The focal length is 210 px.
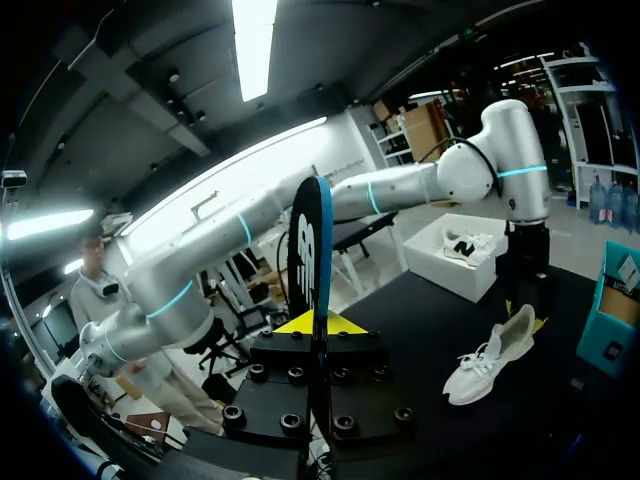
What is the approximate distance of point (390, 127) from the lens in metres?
4.30

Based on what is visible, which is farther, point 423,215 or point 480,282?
point 423,215

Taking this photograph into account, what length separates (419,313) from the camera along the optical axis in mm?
629

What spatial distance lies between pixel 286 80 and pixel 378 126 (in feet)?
8.62

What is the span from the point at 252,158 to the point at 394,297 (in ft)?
14.75

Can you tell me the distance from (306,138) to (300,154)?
430 millimetres

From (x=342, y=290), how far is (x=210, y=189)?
3.70m

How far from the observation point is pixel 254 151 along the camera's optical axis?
14.267 feet

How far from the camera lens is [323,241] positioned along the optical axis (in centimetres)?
10.2

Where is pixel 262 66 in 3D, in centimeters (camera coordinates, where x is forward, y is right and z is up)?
(142.1, -53.9, 154.2)

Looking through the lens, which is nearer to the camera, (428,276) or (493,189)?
(428,276)

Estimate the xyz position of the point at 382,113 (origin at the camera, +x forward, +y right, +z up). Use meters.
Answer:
(4.313, 1.453, 2.915)

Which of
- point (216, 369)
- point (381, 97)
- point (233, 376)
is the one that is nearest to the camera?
point (233, 376)

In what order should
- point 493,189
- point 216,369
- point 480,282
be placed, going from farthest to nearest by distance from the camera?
1. point 493,189
2. point 216,369
3. point 480,282

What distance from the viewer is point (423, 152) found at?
3246 millimetres

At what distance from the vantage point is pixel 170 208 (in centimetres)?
409.7

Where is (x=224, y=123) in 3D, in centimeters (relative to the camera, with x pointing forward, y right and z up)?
(382.6, -212.7, 245.6)

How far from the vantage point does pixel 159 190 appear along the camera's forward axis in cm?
393.5

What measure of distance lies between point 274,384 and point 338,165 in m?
5.10

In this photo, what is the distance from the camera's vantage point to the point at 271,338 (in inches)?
3.26

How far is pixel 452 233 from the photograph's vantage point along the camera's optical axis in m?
0.80

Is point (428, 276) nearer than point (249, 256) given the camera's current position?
Yes

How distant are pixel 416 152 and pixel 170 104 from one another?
160.40 inches
